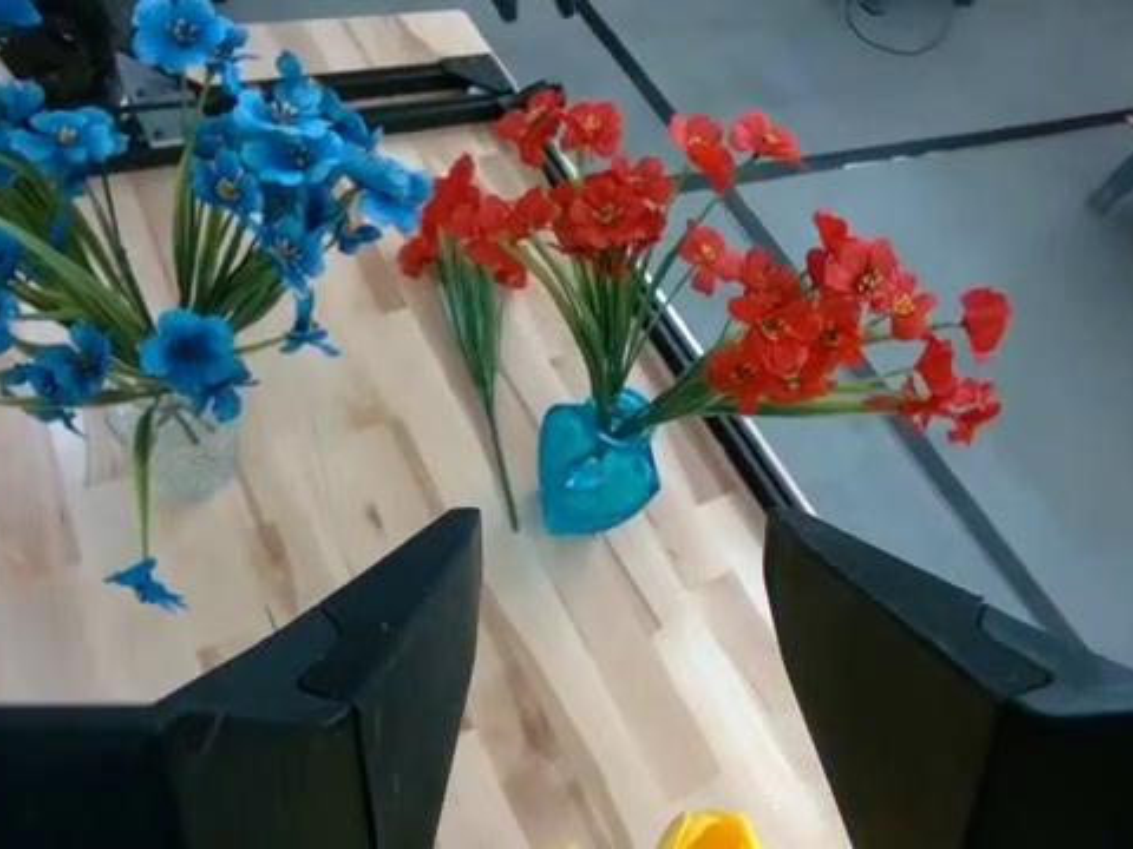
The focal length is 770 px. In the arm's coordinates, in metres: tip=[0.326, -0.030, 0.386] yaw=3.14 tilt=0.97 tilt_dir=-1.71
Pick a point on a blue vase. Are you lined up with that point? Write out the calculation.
Blue vase: pixel (598, 470)
Spot straight below the gripper: (450, 839)
Offset right in the image ≈ 0.069 m
Offset up in the image ≈ 0.198 m
Image right, in the arm's axes = (cos(yaw), sin(yaw)) = (cos(3.14), sin(3.14)) = (-1.000, 0.002)
Image up, in the arm's axes = (-sin(yaw), cos(yaw)) = (-0.002, -1.000)
Move = offset right × image right + offset up × image up = 0.069 × (-1.000, 0.002) + 0.198 × (-0.002, -1.000) = (-0.069, -0.198) m
Target = tip + move = (0.326, -0.030) + (-0.069, -0.198) = (0.257, -0.228) m
Distance to move = √((-0.069)² + (-0.198)²) = 0.210 m
Lined up (within 0.02 m)? 0.210 ≥ 0.02, so no
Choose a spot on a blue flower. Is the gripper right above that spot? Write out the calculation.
Blue flower: pixel (161, 45)
Spot straight below the gripper: (450, 839)
Offset right in the image ≈ -0.152 m
Offset up in the image ≈ 0.235 m
Image right, in the arm's axes = (cos(yaw), sin(yaw)) = (cos(3.14), sin(3.14)) = (-1.000, 0.002)
Image up, in the arm's axes = (-sin(yaw), cos(yaw)) = (-0.002, -1.000)
Move = offset right × image right + offset up × image up = -0.152 × (-1.000, 0.002) + 0.235 × (-0.002, -1.000) = (0.152, -0.235) m
Target = tip + move = (0.326, -0.030) + (0.152, -0.235) = (0.478, -0.265) m
Distance to move = √(0.152² + (-0.235)²) = 0.280 m
Lined up (within 0.02 m)? 0.280 ≥ 0.02, so no
